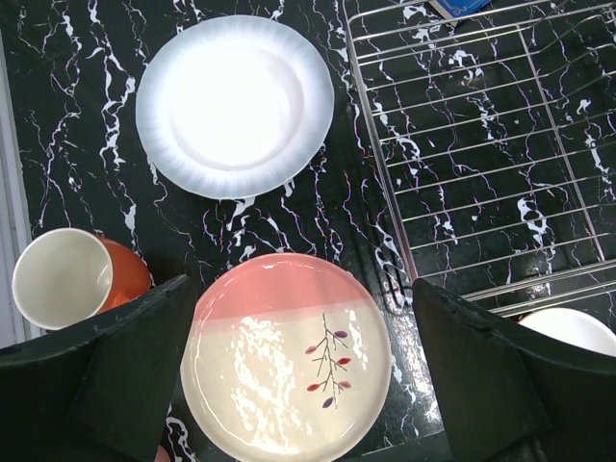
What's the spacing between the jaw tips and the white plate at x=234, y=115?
31.8 centimeters
